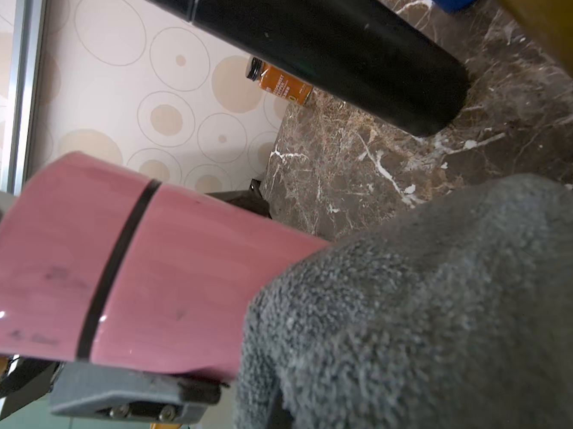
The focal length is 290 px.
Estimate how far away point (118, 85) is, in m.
0.53
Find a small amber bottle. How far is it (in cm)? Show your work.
Pixel: (277, 82)
Endpoints: (249, 68), (307, 97)
Size in pixels = sqrt((307 - 249)**2 + (97 - 68)**2) = 65 px
Actual size ~ 10.4 cm
Distance = focal length * actual size / size in pixels = 290 * 10.4 / 65 = 46.4 cm
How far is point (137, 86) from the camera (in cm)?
54.2
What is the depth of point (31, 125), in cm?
49.7
